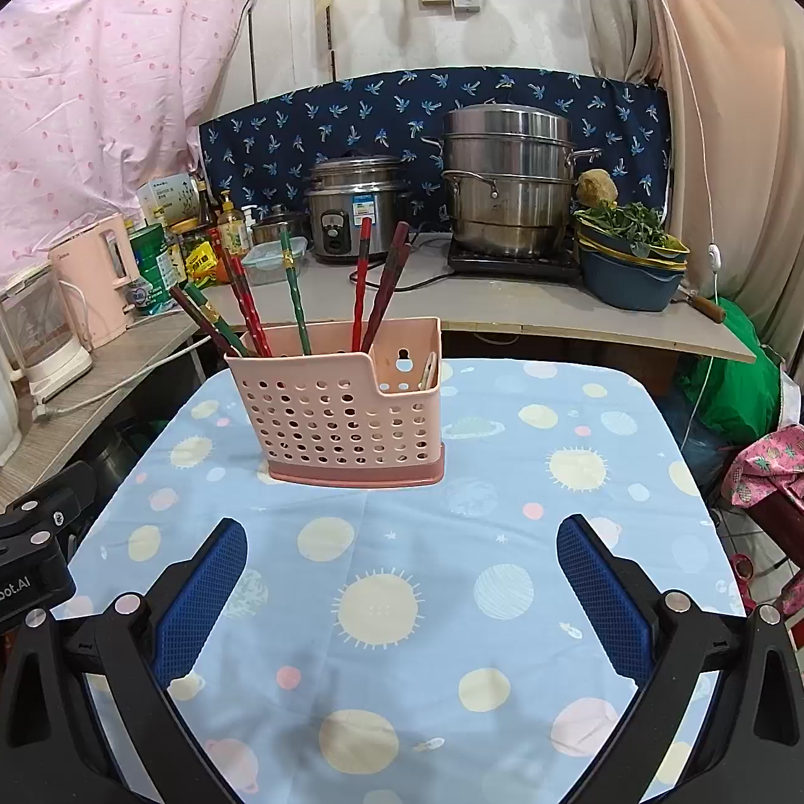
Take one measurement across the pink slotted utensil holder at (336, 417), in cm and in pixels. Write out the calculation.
True size: about 16.2 cm
Opposite edges: (332, 322), (338, 486)
Size in pixels = sqrt((338 - 332)^2 + (486 - 322)^2) = 164 px
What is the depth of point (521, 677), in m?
0.213
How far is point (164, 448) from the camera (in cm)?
44.8
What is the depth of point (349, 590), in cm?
28.6
